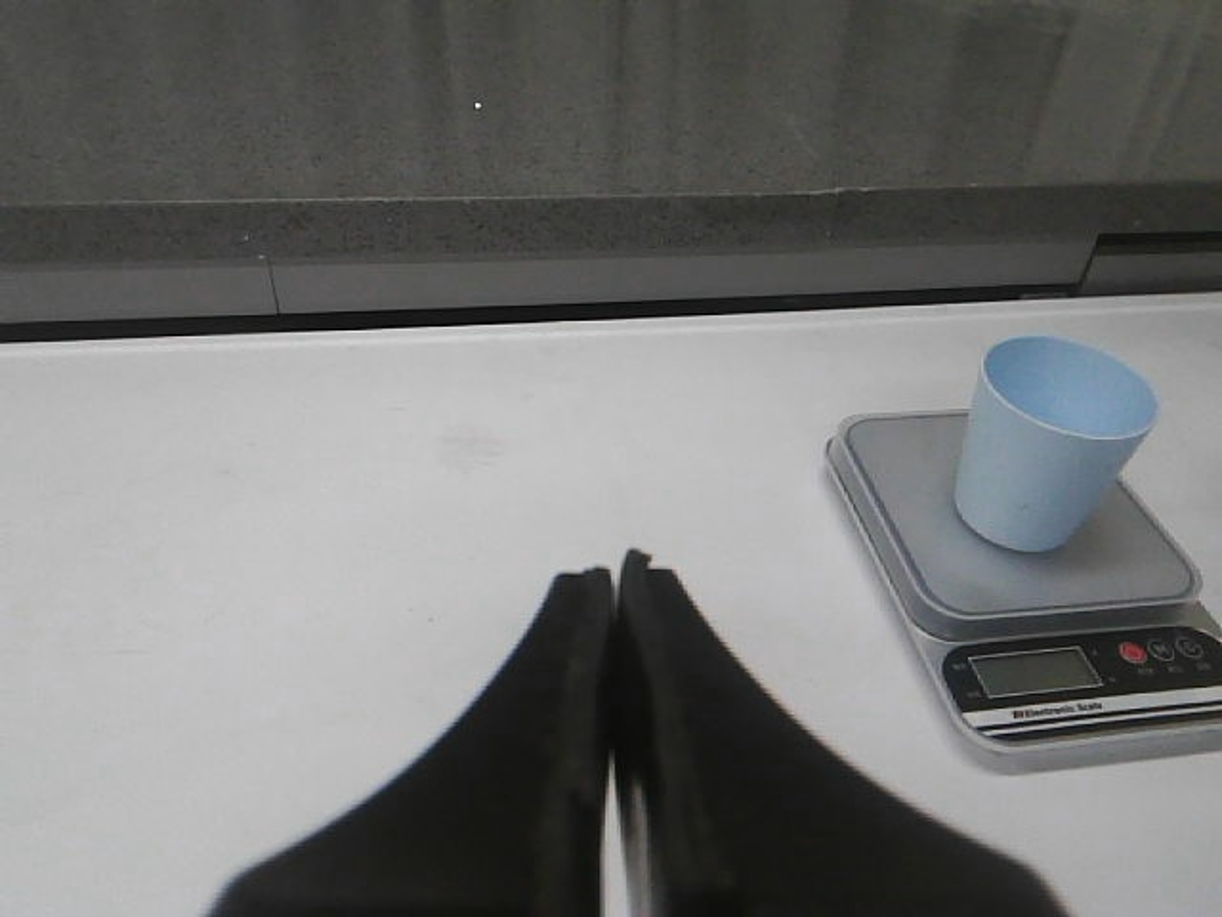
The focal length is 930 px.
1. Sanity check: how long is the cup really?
0.101 metres
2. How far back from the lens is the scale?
0.425 metres
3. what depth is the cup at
0.399 metres
